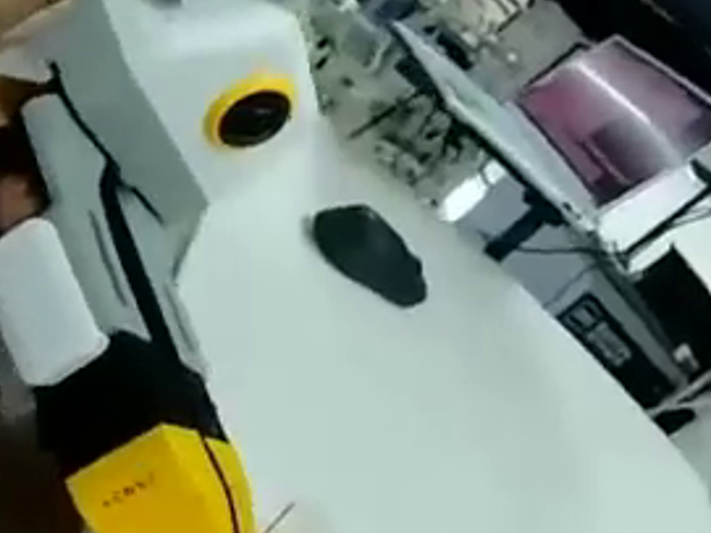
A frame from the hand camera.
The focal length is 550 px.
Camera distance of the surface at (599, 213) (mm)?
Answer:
The surface at (599, 213) sits about 622 millimetres away.
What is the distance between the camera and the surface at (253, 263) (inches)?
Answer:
Looks like 12.3 inches.
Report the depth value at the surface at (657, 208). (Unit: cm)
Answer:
I'd estimate 434.0 centimetres.
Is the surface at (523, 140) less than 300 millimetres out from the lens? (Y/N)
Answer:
N
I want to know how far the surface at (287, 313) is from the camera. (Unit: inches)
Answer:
Somewhere near 11.9 inches.
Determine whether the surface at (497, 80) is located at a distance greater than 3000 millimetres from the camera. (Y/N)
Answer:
Y
